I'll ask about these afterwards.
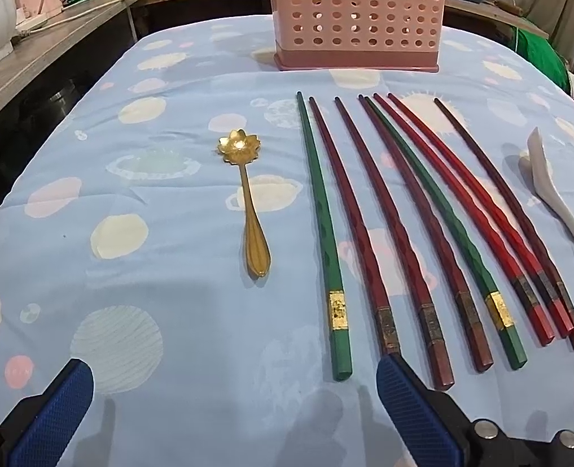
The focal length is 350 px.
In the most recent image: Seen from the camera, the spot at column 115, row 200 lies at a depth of 20.3 centimeters.
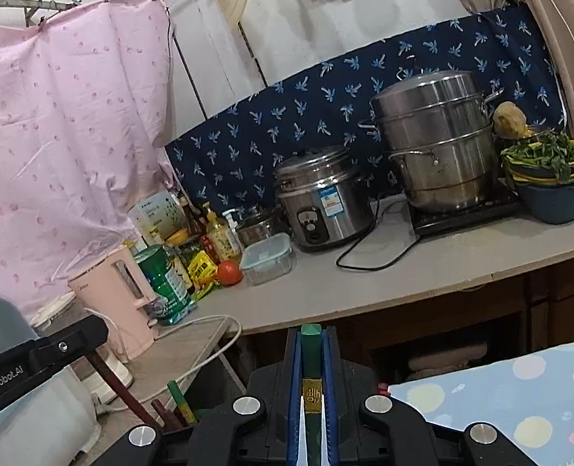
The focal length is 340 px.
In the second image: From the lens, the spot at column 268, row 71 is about 117.3 centimeters away.
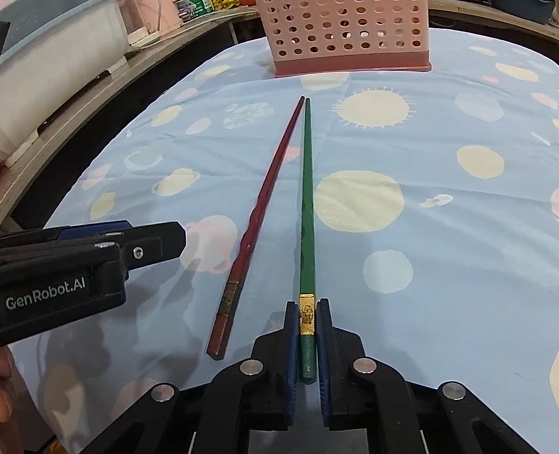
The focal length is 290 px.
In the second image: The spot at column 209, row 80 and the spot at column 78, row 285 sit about 94.3 centimeters from each other.
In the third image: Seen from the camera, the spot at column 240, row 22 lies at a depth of 73.1 centimeters.
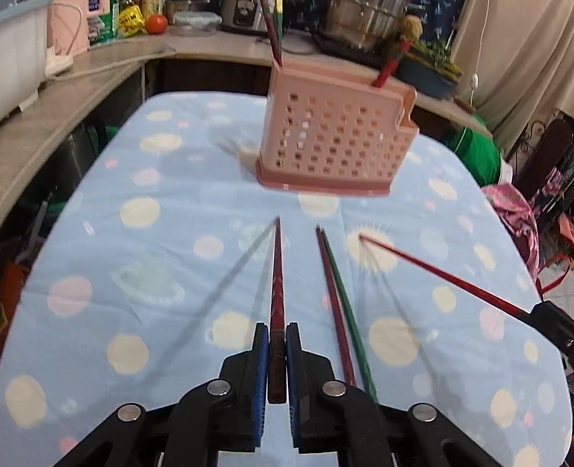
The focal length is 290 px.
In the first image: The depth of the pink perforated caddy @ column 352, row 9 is 28.1 centimeters.
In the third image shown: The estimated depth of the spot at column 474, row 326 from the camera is 9.8 centimeters.
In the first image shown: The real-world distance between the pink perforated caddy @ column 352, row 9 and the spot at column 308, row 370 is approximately 31.3 centimeters.
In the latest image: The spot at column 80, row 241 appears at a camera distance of 24.5 centimeters.
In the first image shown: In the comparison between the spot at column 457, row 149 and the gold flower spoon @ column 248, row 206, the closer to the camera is the gold flower spoon @ column 248, row 206.
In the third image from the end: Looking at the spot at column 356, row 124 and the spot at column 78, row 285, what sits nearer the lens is the spot at column 78, row 285.
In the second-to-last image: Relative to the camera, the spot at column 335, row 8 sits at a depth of 22.8 centimeters.
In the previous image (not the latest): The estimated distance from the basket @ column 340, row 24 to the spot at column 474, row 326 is 29.5 centimeters.
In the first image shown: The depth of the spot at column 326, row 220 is 18.6 centimeters.
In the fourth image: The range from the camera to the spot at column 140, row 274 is 24.0 centimeters.
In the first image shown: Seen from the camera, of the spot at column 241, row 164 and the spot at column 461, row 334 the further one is the spot at column 241, row 164.
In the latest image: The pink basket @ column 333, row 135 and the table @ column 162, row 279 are 22.9 centimeters apart.
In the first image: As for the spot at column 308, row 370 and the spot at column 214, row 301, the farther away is the spot at column 214, row 301.
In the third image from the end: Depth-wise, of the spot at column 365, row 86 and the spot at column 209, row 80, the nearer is the spot at column 365, row 86.
